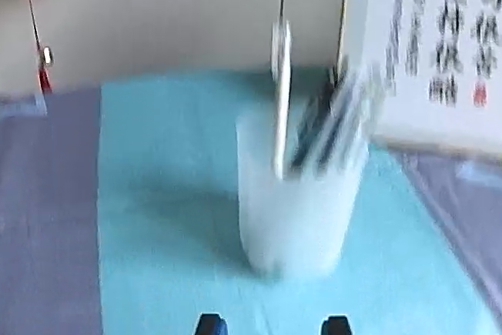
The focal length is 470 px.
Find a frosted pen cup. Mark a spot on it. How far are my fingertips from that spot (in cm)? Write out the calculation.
Where the fingertips would meet: pixel (279, 334), depth ≈ 13.1 cm
Frosted pen cup: pixel (292, 220), depth ≈ 26.5 cm
Forward = object depth − fingertip depth = 26.5 − 13.1 = 13.4 cm
Right of the fingertips ≈ 0.7 cm
Down from the fingertips ≈ -2.9 cm
Straight-line distance = √(forward² + right² + down²) = √(13.4² + 0.7² + (-2.9)²) = 13.7 cm
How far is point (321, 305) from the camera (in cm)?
29.6
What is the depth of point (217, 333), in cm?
11.3
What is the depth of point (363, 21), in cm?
37.7
